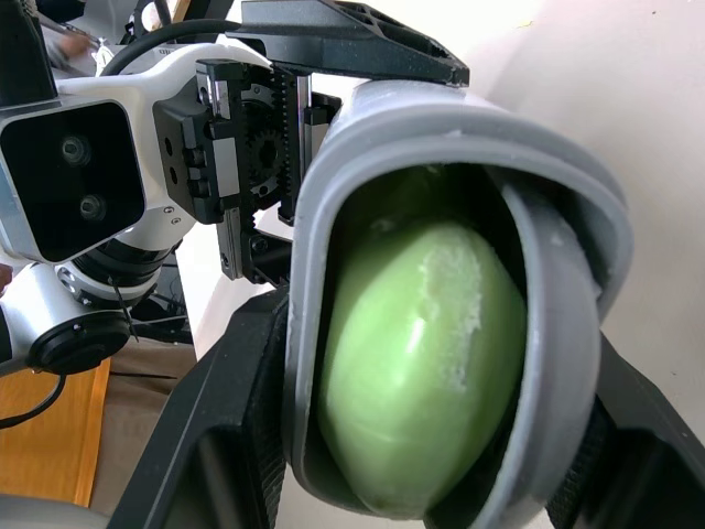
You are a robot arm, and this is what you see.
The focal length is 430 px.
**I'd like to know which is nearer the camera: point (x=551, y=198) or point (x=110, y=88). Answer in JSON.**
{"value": "point (x=551, y=198)"}

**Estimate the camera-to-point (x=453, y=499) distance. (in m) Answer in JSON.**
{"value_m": 0.065}

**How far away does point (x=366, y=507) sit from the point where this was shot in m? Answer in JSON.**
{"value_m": 0.070}

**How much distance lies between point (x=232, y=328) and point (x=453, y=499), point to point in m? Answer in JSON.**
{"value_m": 0.044}

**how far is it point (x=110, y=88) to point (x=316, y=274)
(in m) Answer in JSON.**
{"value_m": 0.124}

